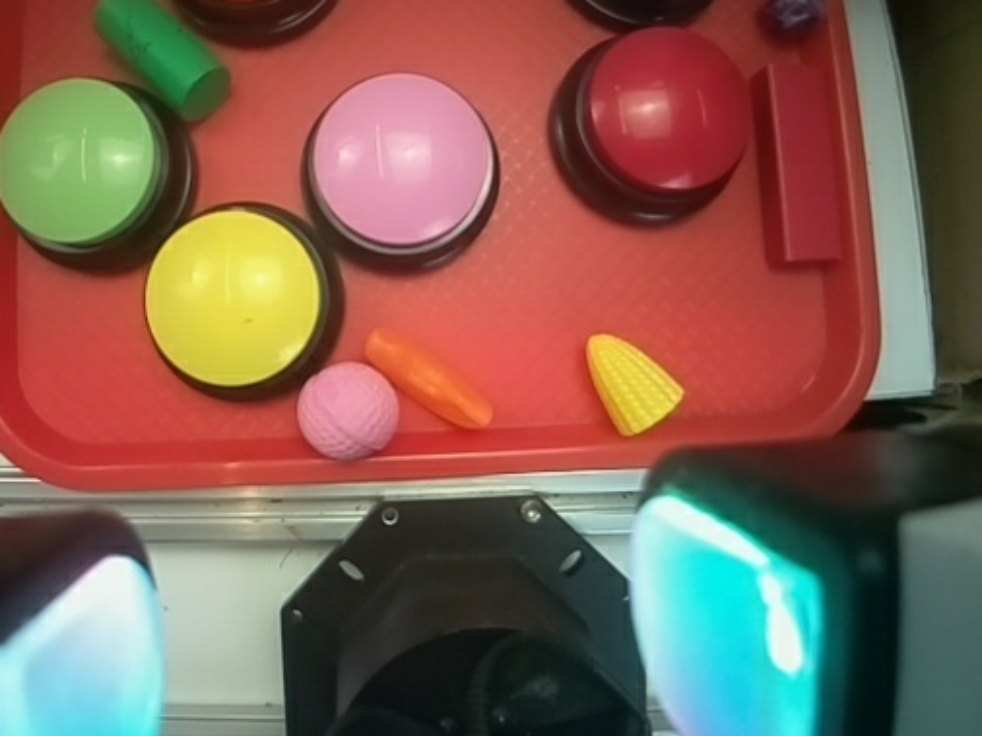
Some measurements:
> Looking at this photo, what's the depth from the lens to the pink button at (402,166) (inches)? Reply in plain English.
Relative to the camera, the pink button at (402,166) sits at a depth of 10.1 in.
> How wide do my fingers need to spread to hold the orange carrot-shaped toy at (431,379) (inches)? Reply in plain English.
Width-wise, the orange carrot-shaped toy at (431,379) comes in at 0.8 in.
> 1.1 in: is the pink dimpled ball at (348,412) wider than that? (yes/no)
Yes
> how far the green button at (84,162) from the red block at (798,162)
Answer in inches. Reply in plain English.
Going straight from the green button at (84,162) to the red block at (798,162) covers 12.0 in.
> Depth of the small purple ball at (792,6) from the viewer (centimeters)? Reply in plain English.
The depth of the small purple ball at (792,6) is 27.9 cm.
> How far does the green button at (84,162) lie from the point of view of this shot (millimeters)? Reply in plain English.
The z-distance from the camera to the green button at (84,162) is 250 mm.
